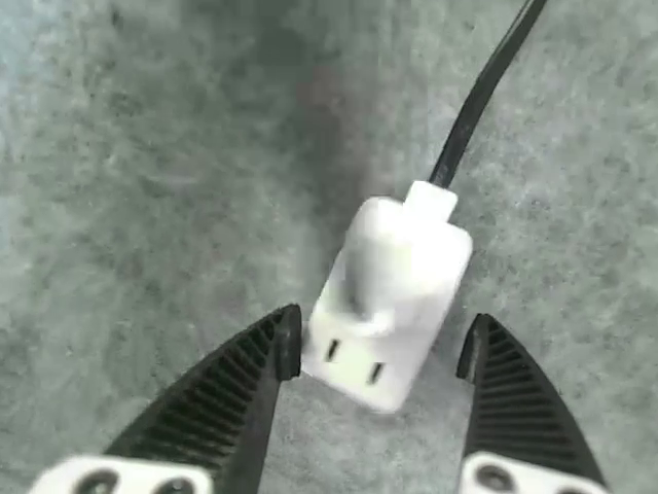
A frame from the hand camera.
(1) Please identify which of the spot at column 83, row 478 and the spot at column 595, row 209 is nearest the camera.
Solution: The spot at column 83, row 478
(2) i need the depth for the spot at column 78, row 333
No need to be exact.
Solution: 0.14 meters
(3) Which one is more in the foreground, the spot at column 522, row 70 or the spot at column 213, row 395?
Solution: The spot at column 213, row 395
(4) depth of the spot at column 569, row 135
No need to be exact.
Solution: 0.13 meters
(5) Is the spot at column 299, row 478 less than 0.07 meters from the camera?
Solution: No
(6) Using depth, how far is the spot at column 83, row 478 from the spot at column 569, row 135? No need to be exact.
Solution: 0.14 meters
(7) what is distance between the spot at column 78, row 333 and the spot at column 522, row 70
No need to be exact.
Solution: 0.15 meters
